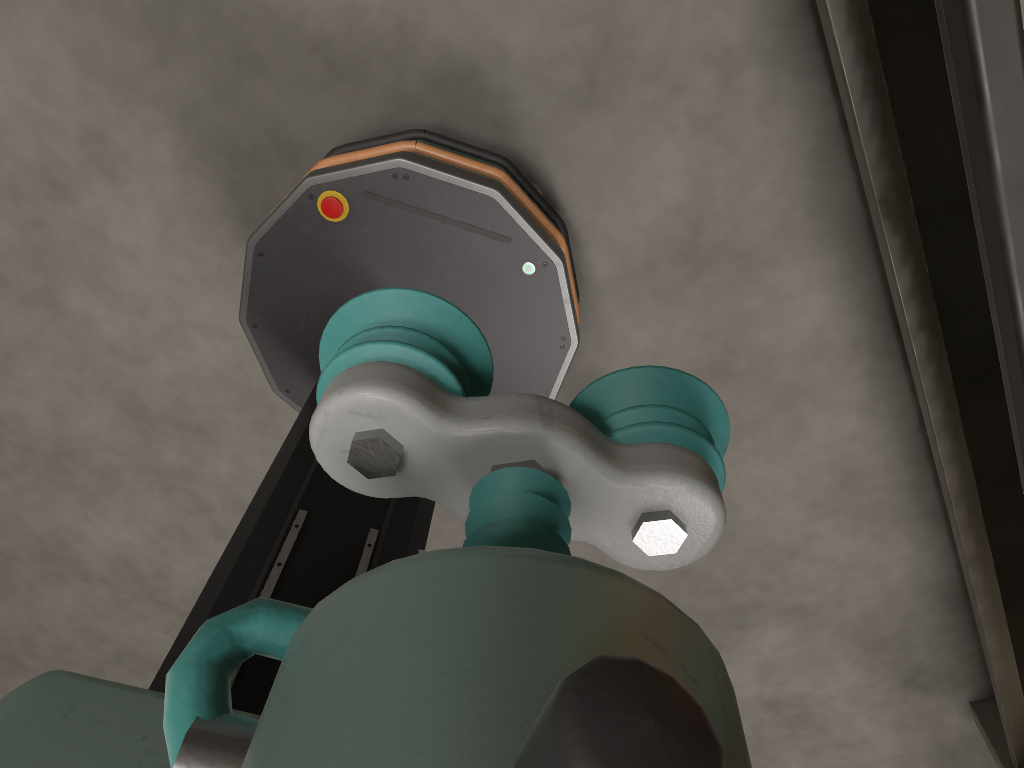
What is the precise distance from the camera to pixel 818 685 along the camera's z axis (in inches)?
78.31

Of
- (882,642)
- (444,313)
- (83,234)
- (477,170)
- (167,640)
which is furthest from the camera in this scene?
(167,640)

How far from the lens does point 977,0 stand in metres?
0.34

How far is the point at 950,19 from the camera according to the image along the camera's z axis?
36.1cm

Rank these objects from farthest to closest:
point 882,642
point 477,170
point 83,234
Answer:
point 882,642 → point 83,234 → point 477,170

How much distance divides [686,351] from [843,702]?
1.31 metres

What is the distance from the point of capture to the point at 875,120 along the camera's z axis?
95.8 cm

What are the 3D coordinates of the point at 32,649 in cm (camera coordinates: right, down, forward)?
(-146.9, 81.4, 213.1)

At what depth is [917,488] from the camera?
158.0 centimetres

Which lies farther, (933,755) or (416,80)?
(933,755)

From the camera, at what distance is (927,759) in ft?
7.07

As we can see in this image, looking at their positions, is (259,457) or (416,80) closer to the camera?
(416,80)

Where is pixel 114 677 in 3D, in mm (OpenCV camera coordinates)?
(-1249, 922, 2185)

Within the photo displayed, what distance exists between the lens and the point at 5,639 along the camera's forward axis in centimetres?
211.1

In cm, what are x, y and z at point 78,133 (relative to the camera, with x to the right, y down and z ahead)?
(-78.4, -45.3, 125.7)

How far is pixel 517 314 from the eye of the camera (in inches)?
43.94

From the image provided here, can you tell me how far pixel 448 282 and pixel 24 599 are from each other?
1768 millimetres

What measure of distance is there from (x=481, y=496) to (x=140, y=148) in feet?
4.63

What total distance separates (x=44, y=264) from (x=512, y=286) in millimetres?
1002

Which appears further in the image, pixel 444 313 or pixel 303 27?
pixel 303 27

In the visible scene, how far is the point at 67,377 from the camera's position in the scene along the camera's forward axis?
155.8cm

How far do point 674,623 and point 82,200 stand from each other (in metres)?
1.56

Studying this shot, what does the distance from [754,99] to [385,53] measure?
0.62 m
